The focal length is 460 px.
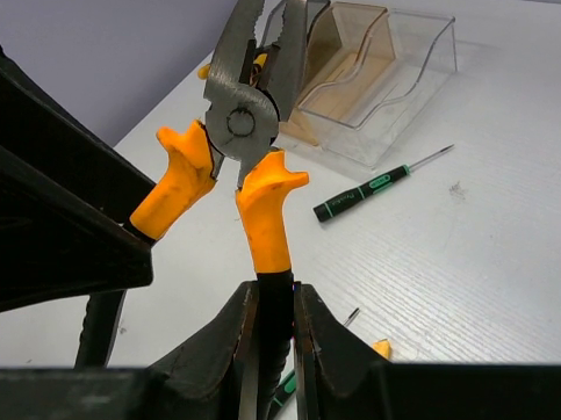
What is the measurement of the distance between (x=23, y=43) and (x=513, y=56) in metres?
0.581

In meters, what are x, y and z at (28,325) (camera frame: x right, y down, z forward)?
(-0.295, 0.135, 0.523)

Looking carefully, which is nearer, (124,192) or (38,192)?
(38,192)

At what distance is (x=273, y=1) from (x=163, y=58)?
198mm

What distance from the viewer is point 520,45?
47.9 cm

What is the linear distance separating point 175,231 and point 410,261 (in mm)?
265

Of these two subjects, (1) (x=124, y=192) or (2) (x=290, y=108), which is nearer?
(2) (x=290, y=108)

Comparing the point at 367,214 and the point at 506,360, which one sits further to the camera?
the point at 367,214

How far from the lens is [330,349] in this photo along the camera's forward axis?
0.087 m

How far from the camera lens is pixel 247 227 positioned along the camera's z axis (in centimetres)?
13.3

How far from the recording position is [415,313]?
35.5 centimetres

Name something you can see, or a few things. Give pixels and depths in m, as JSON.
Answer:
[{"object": "amber bin", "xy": [344, 46], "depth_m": 0.581}]

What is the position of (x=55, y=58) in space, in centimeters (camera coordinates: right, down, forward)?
(-30.3, -20.3, 61.5)

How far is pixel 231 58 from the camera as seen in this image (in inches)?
4.99

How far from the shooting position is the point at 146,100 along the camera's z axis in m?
0.725

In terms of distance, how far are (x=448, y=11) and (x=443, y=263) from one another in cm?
34.9

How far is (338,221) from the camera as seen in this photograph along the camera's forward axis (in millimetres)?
437

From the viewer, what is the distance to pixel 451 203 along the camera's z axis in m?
0.400
